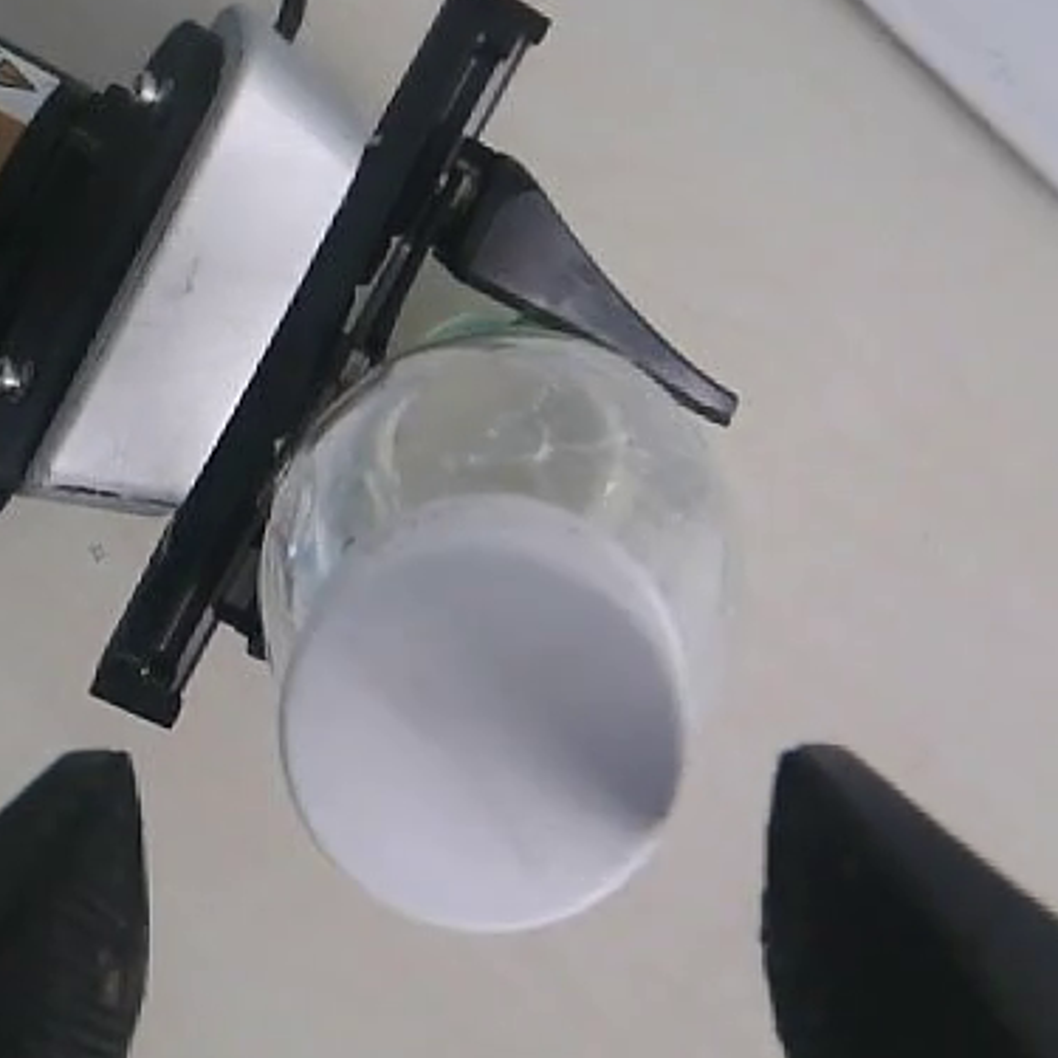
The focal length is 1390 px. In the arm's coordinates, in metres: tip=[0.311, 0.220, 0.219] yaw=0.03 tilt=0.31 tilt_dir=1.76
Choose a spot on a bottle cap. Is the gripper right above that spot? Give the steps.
Bottle cap: pixel (489, 723)
Going straight down, the gripper lands at: (466, 792)
Gap right in the image ≈ 0.002 m
Gap up in the image ≈ 0.007 m
Image right, in the arm's axes = (cos(yaw), sin(yaw)) = (cos(0.03), sin(0.03)) = (1.000, 0.030)
Image up, in the arm's axes = (-sin(yaw), cos(yaw)) = (-0.030, 1.000)
Move = gap right × image right + gap up × image up = 0.002 × (1.000, 0.030) + 0.007 × (-0.030, 1.000) = (0.002, 0.007) m
Goal = tip + move = (0.311, 0.220) + (0.002, 0.007) = (0.313, 0.227) m
Distance to move = √(0.002² + 0.007²) = 0.007 m
Lined up (within 0.02 m)? 0.007 < 0.02, so yes
